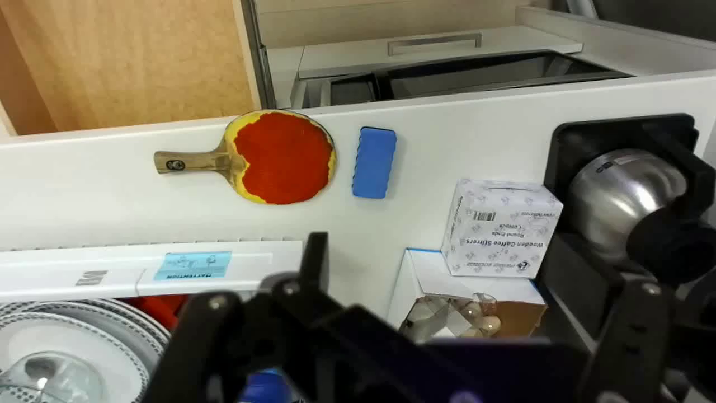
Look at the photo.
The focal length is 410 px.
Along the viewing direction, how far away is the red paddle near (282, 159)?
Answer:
59.9 centimetres
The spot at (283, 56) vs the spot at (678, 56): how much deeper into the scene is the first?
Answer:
38.1 centimetres
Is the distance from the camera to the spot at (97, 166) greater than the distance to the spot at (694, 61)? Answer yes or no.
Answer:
no
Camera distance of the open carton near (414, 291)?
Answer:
65.3 centimetres
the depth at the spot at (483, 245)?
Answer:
65.5 centimetres
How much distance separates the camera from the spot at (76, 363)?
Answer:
61.8 centimetres
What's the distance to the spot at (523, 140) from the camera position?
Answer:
62.7 centimetres
